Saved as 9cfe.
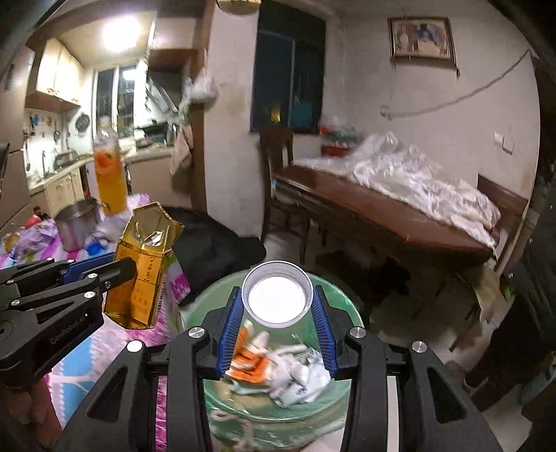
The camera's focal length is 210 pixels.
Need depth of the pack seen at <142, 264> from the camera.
0.156 m
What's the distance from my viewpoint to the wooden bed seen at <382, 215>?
0.567 m
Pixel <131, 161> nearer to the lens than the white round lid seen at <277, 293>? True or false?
False
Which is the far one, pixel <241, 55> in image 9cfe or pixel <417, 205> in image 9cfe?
Pixel <241, 55> in image 9cfe
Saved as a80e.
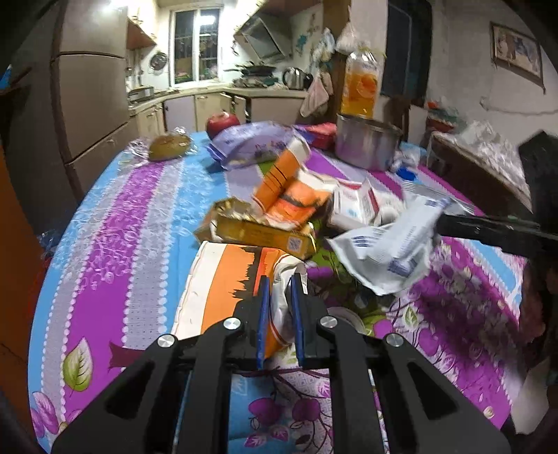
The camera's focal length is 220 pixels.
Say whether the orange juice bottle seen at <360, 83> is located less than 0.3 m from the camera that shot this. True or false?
False
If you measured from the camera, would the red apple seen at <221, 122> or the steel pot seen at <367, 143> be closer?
The steel pot
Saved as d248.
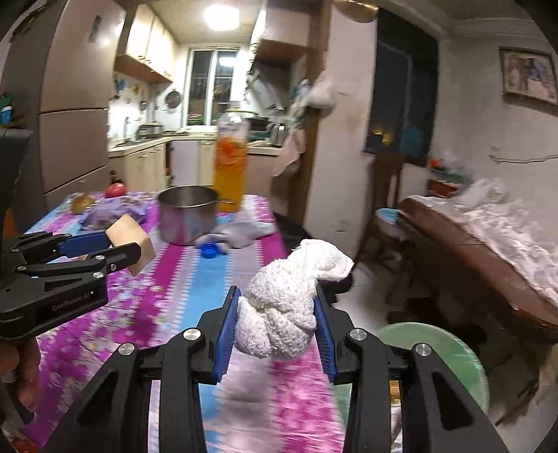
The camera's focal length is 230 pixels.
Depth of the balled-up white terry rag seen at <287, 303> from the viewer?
0.096 m
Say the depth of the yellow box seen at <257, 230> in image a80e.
0.184 m
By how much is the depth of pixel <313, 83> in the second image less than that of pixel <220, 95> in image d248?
1.831 m
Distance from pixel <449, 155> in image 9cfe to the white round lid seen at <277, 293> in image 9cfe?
1.710 m
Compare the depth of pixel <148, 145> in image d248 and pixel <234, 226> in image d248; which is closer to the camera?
Pixel <234, 226> in image d248
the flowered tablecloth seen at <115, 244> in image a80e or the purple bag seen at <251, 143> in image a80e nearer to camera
The flowered tablecloth
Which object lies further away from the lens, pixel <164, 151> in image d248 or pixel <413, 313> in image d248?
Pixel <164, 151> in image d248
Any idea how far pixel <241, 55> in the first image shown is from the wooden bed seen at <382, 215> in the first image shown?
1.491 m
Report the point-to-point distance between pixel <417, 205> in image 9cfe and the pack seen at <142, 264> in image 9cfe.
0.793 m
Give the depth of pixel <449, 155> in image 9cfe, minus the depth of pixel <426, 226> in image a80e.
0.971 m
